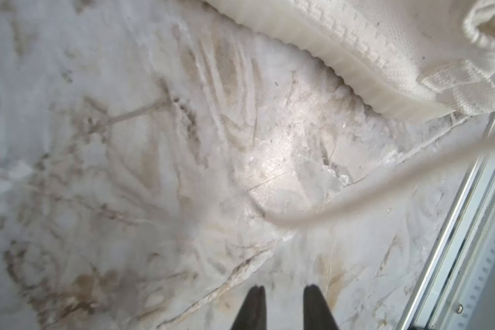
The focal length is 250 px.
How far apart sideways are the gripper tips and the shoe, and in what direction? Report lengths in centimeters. Right: 4.7 cm
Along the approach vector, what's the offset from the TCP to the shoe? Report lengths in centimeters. Approximately 5.3 cm
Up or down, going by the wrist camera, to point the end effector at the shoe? Up
